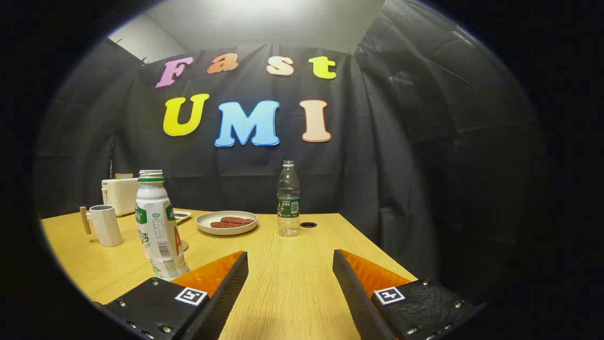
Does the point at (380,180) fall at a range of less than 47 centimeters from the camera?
no
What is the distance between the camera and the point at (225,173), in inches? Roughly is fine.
~34 inches
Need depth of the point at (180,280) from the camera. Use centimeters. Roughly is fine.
~7 centimeters
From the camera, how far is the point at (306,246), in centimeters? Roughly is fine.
~36 centimeters
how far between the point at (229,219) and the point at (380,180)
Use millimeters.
~713 millimeters
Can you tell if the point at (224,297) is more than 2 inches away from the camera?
yes
